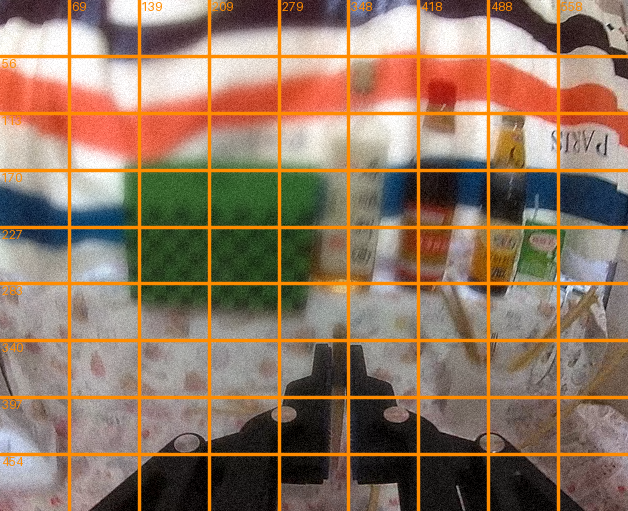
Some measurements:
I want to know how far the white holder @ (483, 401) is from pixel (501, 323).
Around 11.6 centimeters, point to point.

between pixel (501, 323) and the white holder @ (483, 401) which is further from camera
I'd go with pixel (501, 323).

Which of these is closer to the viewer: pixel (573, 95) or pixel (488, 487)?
Pixel (488, 487).

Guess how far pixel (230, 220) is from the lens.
Its depth is about 25.3 centimeters.

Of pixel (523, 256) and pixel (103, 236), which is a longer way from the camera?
Probably pixel (523, 256).

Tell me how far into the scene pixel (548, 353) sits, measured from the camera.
Maybe 37.8 centimeters.

